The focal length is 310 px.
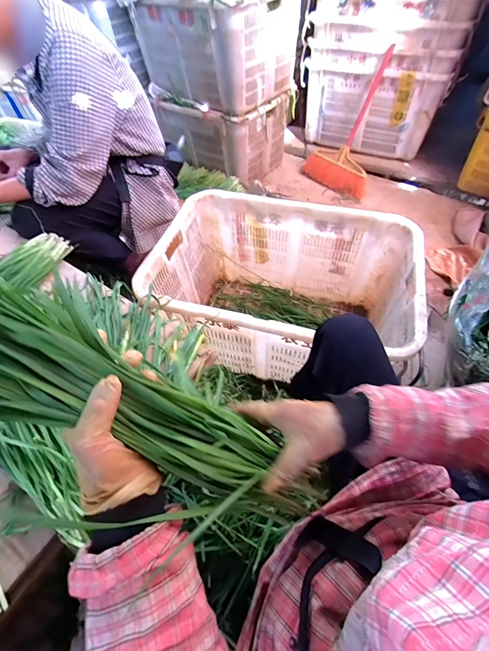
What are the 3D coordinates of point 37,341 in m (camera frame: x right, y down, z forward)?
(-0.167, 0.013, 0.248)

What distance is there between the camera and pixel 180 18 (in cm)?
110.0

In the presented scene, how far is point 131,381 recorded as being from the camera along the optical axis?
0.275 meters

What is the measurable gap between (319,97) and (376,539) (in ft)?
5.864

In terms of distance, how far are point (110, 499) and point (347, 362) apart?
1.273 ft

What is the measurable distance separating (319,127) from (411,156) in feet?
1.557

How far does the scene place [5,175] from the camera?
85.7 centimetres

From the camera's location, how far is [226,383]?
80.4 centimetres

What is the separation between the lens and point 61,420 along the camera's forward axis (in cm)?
25.7

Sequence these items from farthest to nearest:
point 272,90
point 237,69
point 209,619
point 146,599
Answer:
point 272,90
point 237,69
point 209,619
point 146,599

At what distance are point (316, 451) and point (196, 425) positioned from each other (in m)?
0.128

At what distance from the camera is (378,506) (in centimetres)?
42.9

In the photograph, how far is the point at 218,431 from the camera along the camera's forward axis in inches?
12.00

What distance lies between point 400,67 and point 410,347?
4.276ft

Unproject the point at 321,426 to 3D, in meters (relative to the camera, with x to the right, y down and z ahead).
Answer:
(0.081, 0.108, 0.326)

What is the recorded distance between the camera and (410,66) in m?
1.228

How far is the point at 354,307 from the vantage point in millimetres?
1078

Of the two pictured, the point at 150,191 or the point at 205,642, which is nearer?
the point at 205,642

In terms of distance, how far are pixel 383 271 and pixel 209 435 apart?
0.859m

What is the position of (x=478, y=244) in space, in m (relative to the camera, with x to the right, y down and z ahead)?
(0.873, -0.304, 1.151)

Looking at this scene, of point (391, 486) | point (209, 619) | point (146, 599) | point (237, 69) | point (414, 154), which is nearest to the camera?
point (146, 599)

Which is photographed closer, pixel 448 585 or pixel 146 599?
pixel 448 585
